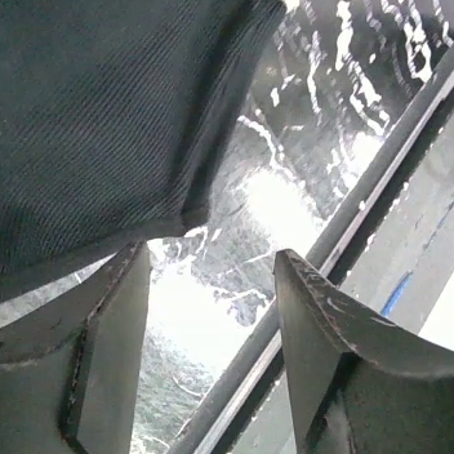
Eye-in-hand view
Q1. Does the TCP fall short of the black fabric at (34, 48) after 10 centimeters along its heading?
A1. No

Q2. In the left-right direction, how far is the black fabric at (34, 48) from the fingers? Reply in plain English.
A2. About 6.4 centimeters left.

